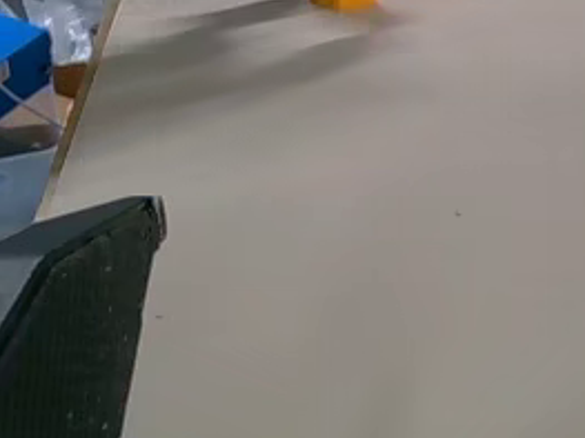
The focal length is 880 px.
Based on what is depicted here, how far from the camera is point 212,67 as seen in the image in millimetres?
471

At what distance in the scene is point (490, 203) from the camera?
347 mm

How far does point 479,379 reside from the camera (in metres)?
0.263

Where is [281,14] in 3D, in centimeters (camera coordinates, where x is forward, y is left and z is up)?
(53.6, 0.6, 12.5)

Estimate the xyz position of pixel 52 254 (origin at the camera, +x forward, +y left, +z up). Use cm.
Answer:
(8.2, 2.1, -0.3)

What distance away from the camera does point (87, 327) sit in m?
0.085

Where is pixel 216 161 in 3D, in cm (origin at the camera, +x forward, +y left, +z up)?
(39.0, 3.2, 2.6)

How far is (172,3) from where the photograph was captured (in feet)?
1.820

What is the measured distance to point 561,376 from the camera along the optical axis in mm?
259

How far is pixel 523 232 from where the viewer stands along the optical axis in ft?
1.074

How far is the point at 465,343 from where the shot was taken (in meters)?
0.276

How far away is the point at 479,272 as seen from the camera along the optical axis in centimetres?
30.8
